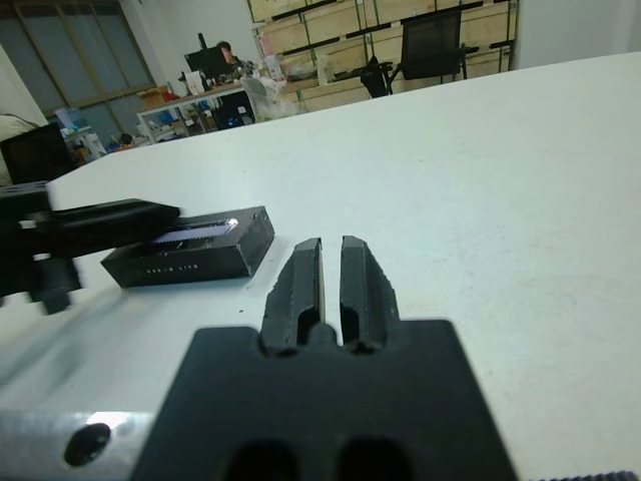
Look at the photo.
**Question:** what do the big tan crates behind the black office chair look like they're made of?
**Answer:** wood

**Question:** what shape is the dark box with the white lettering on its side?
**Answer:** it's a low, flat rectangular box.

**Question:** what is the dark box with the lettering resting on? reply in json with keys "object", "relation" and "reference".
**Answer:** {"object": "dark box", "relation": "on", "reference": "white table"}

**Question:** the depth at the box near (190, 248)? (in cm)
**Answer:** 21.2cm.

